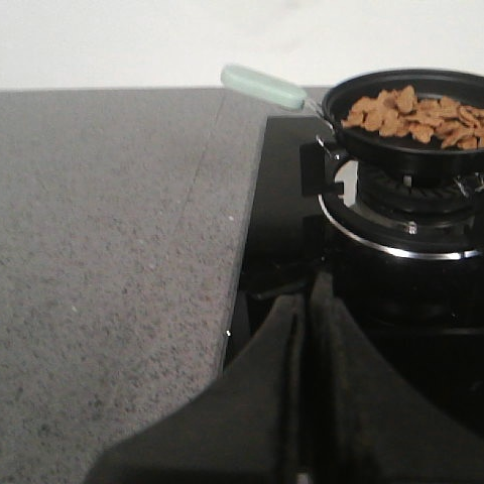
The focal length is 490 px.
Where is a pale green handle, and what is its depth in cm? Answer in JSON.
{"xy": [243, 80], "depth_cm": 35.6}
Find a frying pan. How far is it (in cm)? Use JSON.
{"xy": [397, 155], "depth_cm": 33.1}
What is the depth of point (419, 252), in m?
0.366
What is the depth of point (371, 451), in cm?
6.0
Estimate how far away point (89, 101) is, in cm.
62.2
